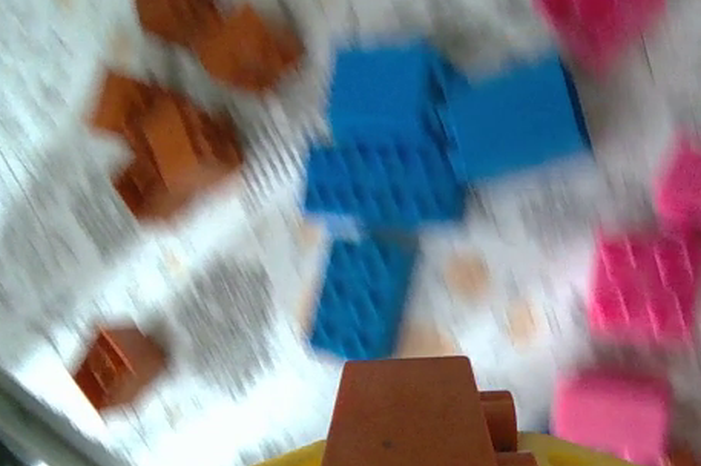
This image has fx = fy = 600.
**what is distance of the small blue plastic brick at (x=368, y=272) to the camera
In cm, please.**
21.9 cm

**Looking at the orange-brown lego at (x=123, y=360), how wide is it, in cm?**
3.6 cm

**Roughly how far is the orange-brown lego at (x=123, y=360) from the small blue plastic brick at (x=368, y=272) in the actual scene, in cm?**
13.2 cm

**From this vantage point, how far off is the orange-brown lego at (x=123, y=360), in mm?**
268 mm

